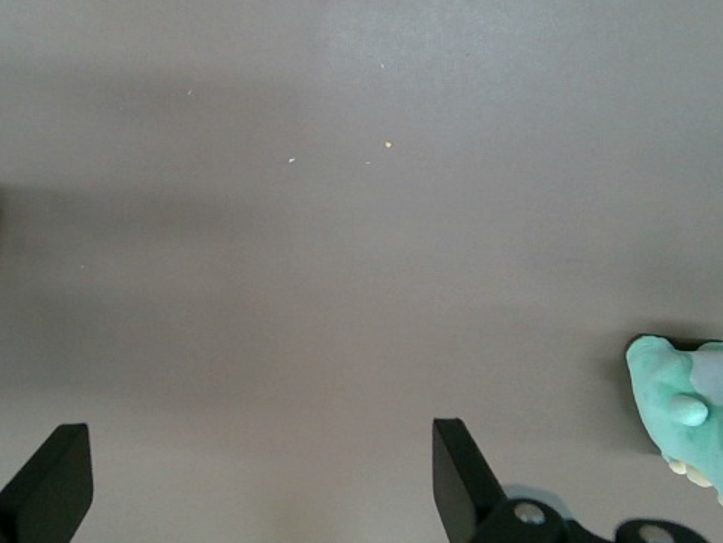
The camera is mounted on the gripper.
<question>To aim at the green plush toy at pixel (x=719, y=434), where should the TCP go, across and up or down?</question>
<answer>Right: 12.7 inches; down: 5.0 inches</answer>
